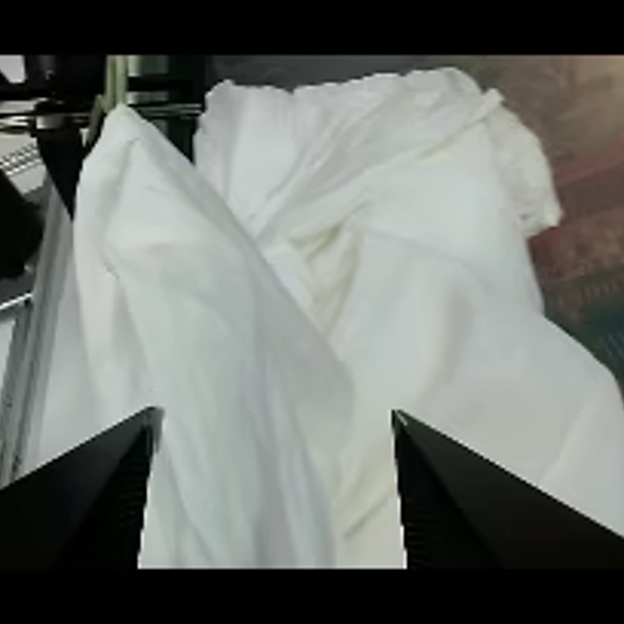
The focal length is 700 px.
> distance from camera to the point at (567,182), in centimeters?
53.9 centimeters
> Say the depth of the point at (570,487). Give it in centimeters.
36.8 centimeters
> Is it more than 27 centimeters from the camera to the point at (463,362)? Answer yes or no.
yes
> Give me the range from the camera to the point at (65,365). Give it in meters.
0.617 meters
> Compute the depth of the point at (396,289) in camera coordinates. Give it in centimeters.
41.4 centimeters
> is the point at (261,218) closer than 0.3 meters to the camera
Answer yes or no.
no
